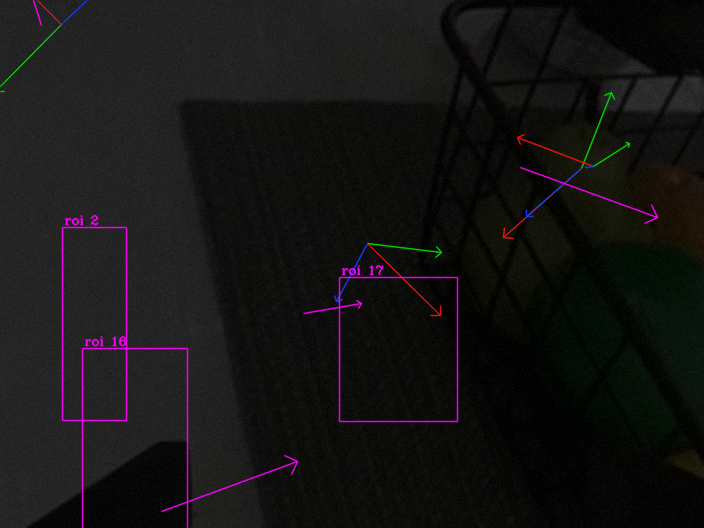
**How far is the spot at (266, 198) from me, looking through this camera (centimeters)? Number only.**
40.3

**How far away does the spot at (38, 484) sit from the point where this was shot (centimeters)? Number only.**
28.6

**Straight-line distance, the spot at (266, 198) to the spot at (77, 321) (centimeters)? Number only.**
11.1

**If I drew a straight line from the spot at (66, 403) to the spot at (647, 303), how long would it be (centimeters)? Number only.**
20.8

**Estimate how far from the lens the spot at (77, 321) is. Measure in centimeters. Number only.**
33.6

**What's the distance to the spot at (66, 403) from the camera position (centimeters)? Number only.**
31.1

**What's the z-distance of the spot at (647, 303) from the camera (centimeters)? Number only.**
27.9

